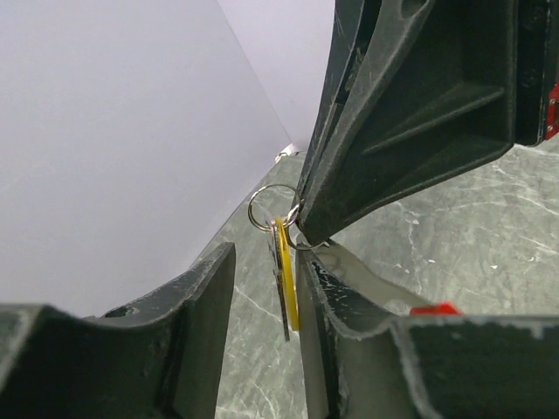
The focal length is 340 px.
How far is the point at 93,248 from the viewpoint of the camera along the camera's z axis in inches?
21.87

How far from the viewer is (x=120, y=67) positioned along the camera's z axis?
56.4 centimetres

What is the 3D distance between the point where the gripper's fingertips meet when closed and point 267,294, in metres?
0.377

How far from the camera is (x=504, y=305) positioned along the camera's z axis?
340mm

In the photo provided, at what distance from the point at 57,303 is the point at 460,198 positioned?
618mm

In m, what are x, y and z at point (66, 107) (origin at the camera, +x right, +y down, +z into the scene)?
(-0.320, -0.157, 0.511)

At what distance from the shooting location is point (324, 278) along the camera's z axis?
10.3 cm

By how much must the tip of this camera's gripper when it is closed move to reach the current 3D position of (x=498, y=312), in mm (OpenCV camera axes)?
(218, 82, 189)

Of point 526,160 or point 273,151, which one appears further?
point 273,151

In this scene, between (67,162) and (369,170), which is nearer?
(369,170)

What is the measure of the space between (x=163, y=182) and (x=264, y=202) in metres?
0.204

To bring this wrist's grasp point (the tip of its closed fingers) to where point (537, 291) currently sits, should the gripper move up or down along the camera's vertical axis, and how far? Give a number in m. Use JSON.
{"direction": "down", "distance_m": 0.060}

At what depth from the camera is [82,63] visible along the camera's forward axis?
20.55 inches

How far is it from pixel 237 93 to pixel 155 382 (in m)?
0.750

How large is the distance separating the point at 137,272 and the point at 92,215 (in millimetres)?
132

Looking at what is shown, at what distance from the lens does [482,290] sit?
14.24 inches

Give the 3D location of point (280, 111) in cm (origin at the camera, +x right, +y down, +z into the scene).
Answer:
(0.5, -24.1, 82.0)

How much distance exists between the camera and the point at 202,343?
77mm

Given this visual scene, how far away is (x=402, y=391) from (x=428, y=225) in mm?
473

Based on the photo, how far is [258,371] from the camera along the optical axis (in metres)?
0.419

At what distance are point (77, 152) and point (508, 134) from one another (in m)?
0.572

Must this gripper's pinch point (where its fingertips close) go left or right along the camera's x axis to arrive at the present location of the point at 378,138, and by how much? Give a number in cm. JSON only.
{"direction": "right", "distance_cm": 3.2}

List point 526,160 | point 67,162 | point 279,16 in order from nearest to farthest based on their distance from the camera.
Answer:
point 526,160
point 67,162
point 279,16

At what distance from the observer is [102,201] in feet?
1.843

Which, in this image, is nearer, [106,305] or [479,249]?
[479,249]

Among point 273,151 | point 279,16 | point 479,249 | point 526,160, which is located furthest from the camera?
point 273,151

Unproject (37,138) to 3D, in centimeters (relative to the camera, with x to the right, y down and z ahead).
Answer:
(-34.7, -10.6, 48.6)
